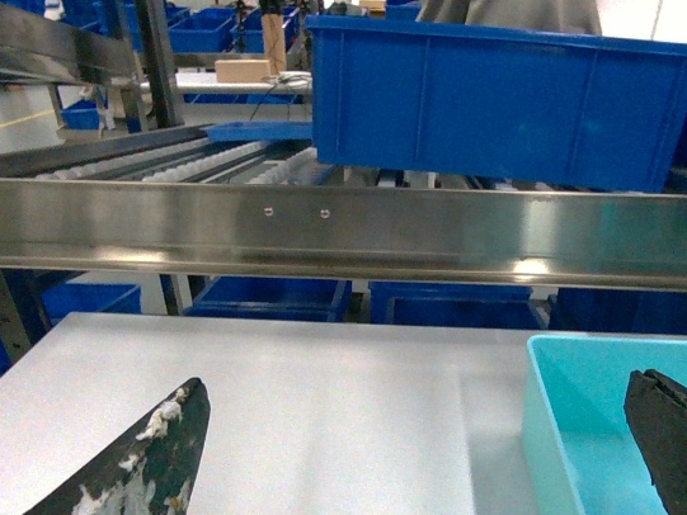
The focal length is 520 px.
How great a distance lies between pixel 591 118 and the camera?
59.8cm

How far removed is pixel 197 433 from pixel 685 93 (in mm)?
676

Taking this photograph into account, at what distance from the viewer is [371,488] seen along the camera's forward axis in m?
0.403

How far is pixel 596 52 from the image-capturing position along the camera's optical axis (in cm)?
56.7

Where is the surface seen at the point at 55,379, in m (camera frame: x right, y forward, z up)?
(-0.297, 0.542, -0.127)

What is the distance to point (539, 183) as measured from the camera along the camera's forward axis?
2.115 ft

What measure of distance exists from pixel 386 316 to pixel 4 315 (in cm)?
70.5

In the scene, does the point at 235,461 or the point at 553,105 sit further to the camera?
the point at 553,105

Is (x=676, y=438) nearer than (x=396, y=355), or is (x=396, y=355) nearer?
(x=676, y=438)

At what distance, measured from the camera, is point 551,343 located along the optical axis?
397 millimetres

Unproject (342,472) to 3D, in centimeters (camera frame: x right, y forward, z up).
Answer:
(-0.1, 41.9, -17.9)

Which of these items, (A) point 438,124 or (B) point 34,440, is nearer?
(B) point 34,440

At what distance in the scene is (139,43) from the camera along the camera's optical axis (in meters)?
1.246

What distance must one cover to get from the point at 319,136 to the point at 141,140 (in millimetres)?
517

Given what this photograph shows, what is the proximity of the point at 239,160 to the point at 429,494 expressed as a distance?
0.740 m

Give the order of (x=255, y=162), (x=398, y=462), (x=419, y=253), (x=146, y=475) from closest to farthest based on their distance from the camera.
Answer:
(x=146, y=475), (x=398, y=462), (x=419, y=253), (x=255, y=162)

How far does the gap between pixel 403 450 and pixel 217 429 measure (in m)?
0.170

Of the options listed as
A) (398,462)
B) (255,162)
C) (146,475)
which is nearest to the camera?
(146,475)

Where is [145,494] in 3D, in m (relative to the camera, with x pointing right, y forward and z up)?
(-0.029, 0.077, -0.035)

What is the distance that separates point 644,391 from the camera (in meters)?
0.095

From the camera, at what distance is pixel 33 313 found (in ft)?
2.569

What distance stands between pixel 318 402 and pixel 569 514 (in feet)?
0.866

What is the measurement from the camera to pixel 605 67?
1.880ft
